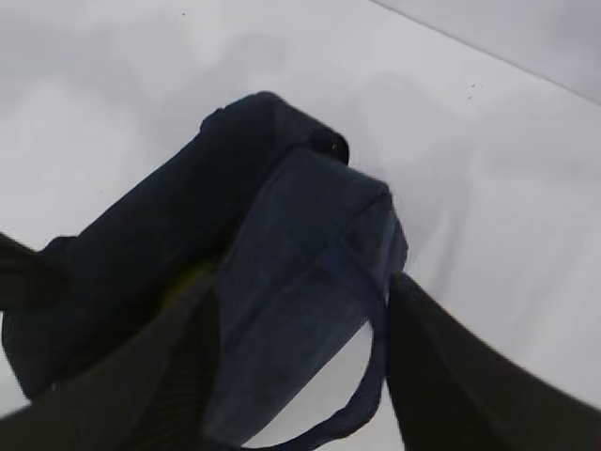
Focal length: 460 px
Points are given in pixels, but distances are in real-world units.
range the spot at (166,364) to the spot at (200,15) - 52.7 cm
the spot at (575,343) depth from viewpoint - 34.9 cm
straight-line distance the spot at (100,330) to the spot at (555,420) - 23.1 cm
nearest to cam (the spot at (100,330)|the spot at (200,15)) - the spot at (100,330)
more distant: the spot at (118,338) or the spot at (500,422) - the spot at (118,338)
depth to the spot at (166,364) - 7.9 cm
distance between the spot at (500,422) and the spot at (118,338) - 22.9 cm
